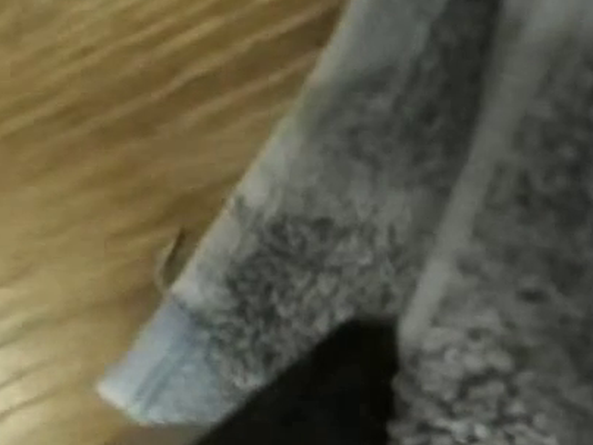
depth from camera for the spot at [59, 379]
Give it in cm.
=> Around 16.6 cm
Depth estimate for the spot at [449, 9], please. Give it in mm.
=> Around 131 mm
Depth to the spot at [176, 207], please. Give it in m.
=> Around 0.153 m
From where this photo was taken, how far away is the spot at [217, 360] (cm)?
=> Around 15.7 cm
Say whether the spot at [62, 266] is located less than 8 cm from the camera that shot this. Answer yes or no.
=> No
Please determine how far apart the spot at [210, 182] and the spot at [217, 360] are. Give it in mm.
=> Around 26 mm
